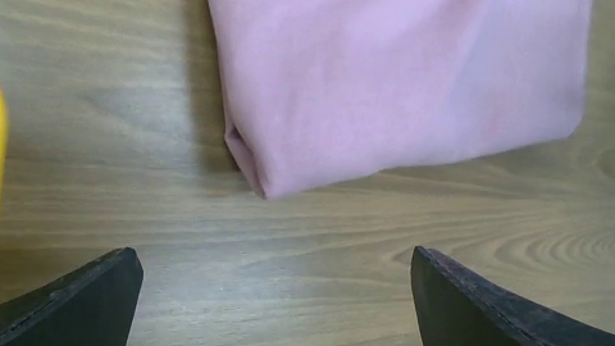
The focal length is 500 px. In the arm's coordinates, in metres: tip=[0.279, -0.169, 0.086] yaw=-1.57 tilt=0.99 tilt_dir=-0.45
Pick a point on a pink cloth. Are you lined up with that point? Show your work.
Pink cloth: pixel (400, 26)
Spot straight below the gripper: (186, 237)
Error right in the picture ≈ 0.092 m
Error up in the picture ≈ 0.094 m
Picture right, in the arm's axes = (cos(yaw), sin(yaw)) = (cos(-1.57), sin(-1.57)) = (0.001, -1.000)
Picture up, in the arm's axes = (-sin(yaw), cos(yaw)) = (1.000, 0.001)
Move = error right * picture right + error up * picture up = 0.092 * (0.001, -1.000) + 0.094 * (1.000, 0.001) = (0.094, -0.092) m
Goal = tip + move = (0.279, -0.169) + (0.094, -0.092) = (0.373, -0.261) m
Length of the move = sqrt(0.094^2 + (-0.092)^2) = 0.132 m
Lined up (within 0.02 m)? 0.132 >= 0.02, so no
